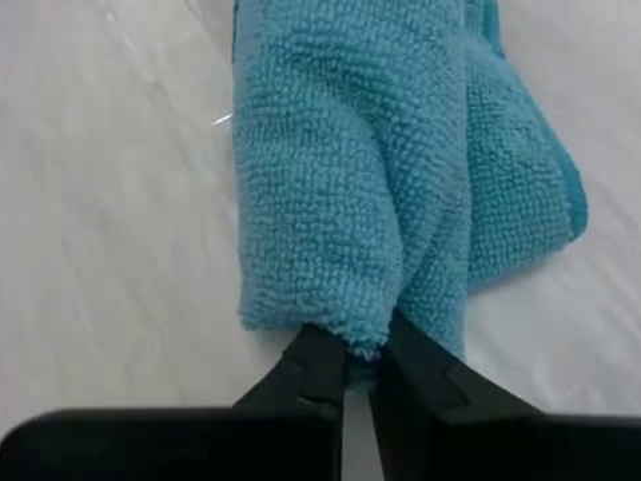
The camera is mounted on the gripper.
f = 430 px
Based on this photo, what's the distance between the towel at (358, 161) and point (200, 348) in centimeters?

6.5 cm

What is the distance between the camera and point (238, 366) in centimeters?

11.4 cm

Depth to point (566, 301), please. [centimeters]

11.4 cm

Distance between point (187, 44) and point (333, 253) please
[centimeters]

11.3 cm

Work out how far point (566, 301) is from point (136, 390). [centimeters]

11.6 cm

